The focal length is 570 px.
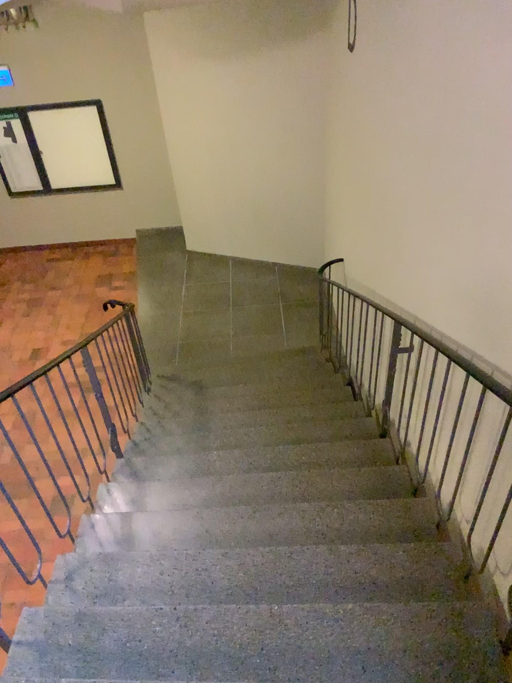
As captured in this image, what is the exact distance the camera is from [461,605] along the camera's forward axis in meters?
1.92

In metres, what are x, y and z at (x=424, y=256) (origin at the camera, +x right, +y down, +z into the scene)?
(0.79, -0.37, 2.66)

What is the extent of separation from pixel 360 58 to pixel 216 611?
3.53 meters

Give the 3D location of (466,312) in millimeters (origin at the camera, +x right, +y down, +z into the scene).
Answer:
(811, -84, 2170)

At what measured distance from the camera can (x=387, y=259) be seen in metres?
3.44

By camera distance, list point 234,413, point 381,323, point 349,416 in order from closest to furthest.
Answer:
point 381,323, point 349,416, point 234,413

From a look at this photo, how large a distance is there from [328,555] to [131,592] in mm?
784

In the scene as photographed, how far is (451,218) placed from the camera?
2277 mm

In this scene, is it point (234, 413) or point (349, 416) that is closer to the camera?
point (349, 416)

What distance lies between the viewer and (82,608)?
2.06 metres

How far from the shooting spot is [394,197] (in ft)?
10.5

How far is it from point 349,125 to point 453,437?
292 cm

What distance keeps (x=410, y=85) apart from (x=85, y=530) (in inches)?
101

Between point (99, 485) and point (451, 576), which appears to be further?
point (99, 485)

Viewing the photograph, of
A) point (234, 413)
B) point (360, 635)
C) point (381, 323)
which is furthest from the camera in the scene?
point (234, 413)

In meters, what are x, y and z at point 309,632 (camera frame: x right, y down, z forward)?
(0.18, 0.98, 1.86)

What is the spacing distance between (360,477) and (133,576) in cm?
125

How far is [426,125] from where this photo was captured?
2.49 meters

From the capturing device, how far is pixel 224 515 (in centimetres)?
264

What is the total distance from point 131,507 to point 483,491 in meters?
1.63

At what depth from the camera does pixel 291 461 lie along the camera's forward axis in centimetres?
317

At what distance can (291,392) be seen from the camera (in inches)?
172

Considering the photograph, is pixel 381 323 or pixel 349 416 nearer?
pixel 381 323
